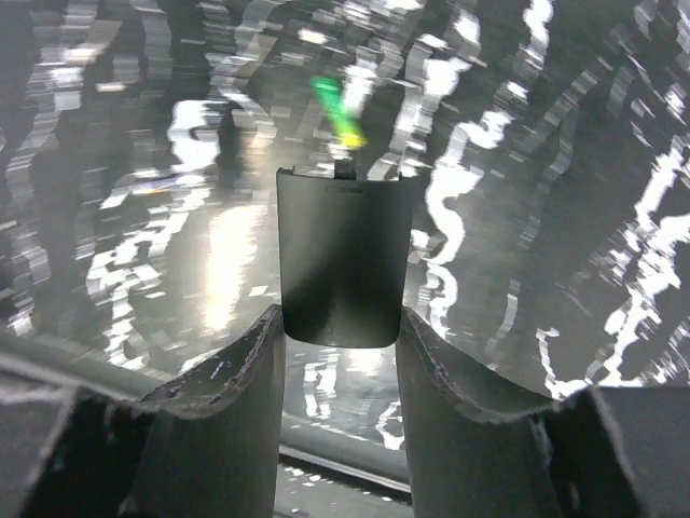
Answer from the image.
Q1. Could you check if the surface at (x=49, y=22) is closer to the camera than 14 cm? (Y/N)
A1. N

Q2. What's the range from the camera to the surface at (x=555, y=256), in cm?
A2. 26.9 cm

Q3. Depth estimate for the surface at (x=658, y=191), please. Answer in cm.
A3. 25.3 cm

